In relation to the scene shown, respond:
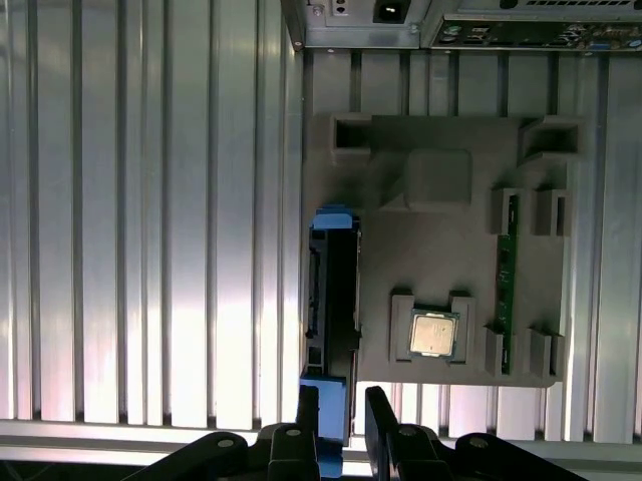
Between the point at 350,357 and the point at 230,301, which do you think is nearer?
the point at 350,357

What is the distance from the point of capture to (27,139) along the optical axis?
336 mm

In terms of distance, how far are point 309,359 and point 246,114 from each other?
0.225 m

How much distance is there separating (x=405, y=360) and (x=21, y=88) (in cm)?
39.5

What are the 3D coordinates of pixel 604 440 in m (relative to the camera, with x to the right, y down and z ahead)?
(0.238, 0.165, 0.330)

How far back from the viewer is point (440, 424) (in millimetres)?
334

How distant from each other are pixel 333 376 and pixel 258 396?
0.618 ft

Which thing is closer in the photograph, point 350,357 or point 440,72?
point 350,357

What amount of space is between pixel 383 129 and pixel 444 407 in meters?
0.237

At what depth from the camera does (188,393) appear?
0.342 metres

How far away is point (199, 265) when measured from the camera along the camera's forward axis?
0.336m

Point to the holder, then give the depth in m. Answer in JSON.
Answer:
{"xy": [442, 250], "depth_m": 0.320}

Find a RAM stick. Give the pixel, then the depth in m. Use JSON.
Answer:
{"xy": [508, 271], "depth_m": 0.301}

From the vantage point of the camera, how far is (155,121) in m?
0.331

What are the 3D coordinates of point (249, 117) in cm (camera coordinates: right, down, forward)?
(-6.0, -10.5, 32.8)

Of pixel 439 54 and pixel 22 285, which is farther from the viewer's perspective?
pixel 22 285

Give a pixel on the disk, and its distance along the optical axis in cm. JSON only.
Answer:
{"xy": [336, 290], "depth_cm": 17.7}

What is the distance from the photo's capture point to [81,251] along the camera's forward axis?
339 millimetres

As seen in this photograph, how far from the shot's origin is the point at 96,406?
0.346 m

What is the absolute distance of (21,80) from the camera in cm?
33.4
